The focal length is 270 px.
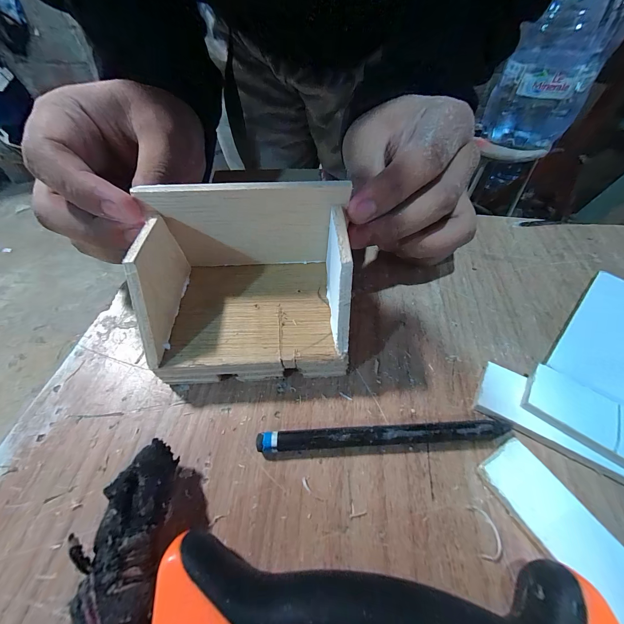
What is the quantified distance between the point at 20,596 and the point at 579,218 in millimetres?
2152

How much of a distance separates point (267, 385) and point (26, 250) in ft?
6.230

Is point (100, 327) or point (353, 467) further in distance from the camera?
point (100, 327)

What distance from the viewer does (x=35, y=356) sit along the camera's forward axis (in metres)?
0.963

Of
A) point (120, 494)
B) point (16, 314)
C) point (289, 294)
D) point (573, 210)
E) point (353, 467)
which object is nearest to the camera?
point (120, 494)

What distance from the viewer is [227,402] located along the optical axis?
0.395 ft

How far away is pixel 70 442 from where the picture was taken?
0.360 ft

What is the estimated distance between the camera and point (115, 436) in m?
0.111

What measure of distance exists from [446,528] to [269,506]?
6.3 centimetres

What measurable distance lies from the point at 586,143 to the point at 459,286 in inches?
59.69

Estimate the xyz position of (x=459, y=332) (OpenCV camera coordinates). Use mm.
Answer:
(79, 11, 144)

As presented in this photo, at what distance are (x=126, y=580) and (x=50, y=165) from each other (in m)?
0.148

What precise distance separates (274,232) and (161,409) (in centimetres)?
9.6

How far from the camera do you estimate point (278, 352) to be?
115 mm

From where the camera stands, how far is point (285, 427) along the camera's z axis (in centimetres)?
11.4

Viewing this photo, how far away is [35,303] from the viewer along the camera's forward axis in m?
1.120

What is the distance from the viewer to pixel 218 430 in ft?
0.372

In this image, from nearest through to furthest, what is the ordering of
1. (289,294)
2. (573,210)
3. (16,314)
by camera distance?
(289,294) → (16,314) → (573,210)

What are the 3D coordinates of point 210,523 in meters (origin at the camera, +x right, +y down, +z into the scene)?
(-0.036, 0.075, 0.095)

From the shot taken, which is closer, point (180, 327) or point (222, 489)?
point (222, 489)

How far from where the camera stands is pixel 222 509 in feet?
0.319

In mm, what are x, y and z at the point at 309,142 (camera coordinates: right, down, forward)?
(-4, -307, 482)

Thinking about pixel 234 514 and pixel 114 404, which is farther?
pixel 114 404
